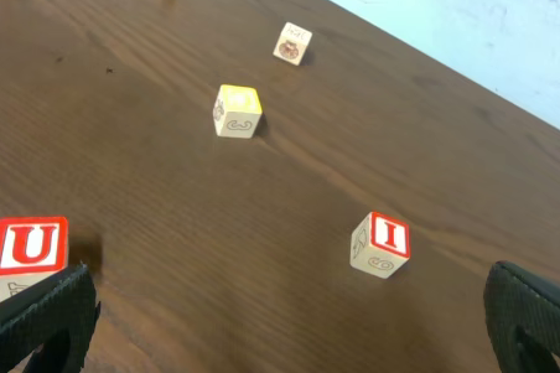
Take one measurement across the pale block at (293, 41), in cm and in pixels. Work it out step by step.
Real size ~ 3.8 cm
Edges: (285, 60), (300, 27)
Size in pixels = sqrt((300 - 285)**2 + (60 - 27)**2) = 36 px
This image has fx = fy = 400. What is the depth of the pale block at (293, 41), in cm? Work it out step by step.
Distance from the camera = focal length * real size / size in pixels = 400 * 3.8 / 36 = 42.2 cm
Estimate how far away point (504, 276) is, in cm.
8.5
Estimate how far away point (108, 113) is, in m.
0.301
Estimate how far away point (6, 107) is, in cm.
27.3
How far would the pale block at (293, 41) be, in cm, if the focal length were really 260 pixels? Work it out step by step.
Distance from the camera = focal length * real size / size in pixels = 260 * 3.8 / 36 = 27.4 cm
